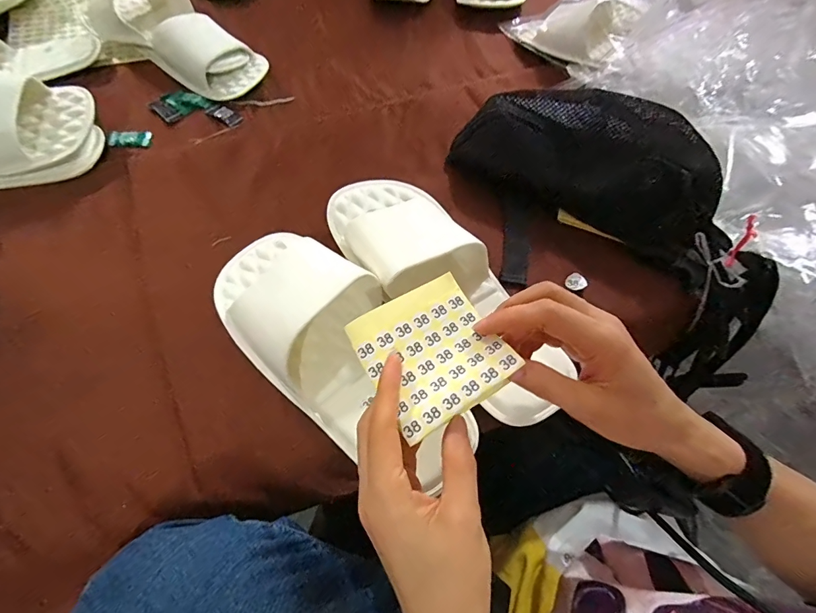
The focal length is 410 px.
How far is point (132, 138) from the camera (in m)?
0.467
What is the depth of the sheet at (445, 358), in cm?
26.1
